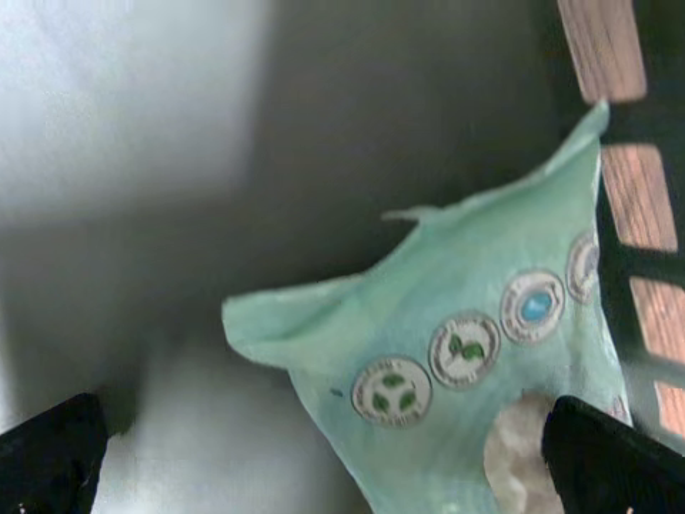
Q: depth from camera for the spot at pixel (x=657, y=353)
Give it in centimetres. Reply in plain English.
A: The spot at pixel (x=657, y=353) lies at roughly 11.9 centimeters from the camera.
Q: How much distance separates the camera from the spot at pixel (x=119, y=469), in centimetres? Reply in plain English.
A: Along the camera's viewing axis, the spot at pixel (x=119, y=469) is 10.0 centimeters out.
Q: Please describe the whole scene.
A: A pale green packet printed with a row of round emblems lies on a smooth grey surface, between two black gripper fingertips. On the right, a dark edge has a row of openings showing a wood-like surface. The light is uneven, with bright patches and broad shadows across the grey area.
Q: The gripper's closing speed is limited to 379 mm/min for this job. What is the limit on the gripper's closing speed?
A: The gripper's closing speed is limited to 379 mm/min.
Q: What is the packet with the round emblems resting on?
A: The packet is resting on a smooth grey surface.
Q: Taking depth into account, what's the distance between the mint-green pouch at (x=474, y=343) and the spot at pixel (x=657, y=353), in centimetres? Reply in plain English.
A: The straight-line distance between the mint-green pouch at (x=474, y=343) and the spot at pixel (x=657, y=353) is 6.4 centimeters.
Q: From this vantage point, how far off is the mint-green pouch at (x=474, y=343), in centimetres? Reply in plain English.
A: The mint-green pouch at (x=474, y=343) sits 8.6 centimeters from the camera.
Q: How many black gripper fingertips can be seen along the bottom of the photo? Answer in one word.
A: Two
